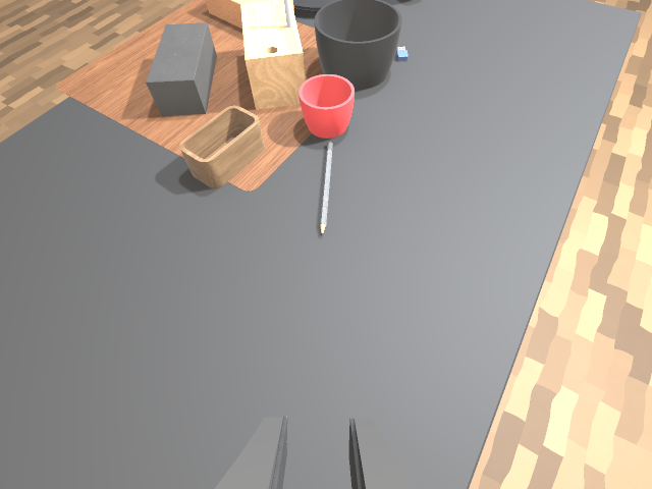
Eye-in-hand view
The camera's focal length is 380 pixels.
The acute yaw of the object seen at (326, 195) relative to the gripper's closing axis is 87 deg.
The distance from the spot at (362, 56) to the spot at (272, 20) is 13.9cm.
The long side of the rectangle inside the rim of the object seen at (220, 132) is 8.7cm.
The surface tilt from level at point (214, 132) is 90 deg.
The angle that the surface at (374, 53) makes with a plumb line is 3 deg.
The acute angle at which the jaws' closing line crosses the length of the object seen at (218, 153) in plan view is 53 deg.
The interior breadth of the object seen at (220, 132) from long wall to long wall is 4.3cm.
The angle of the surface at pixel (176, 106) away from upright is 0 deg.
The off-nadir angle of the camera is 33 deg.
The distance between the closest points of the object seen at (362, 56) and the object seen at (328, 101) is 3.8cm.
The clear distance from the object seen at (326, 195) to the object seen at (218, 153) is 8.3cm.
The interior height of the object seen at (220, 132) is 4.0cm.
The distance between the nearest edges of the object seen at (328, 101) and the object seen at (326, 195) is 1.1cm.
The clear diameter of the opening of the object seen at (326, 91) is 6.3cm.
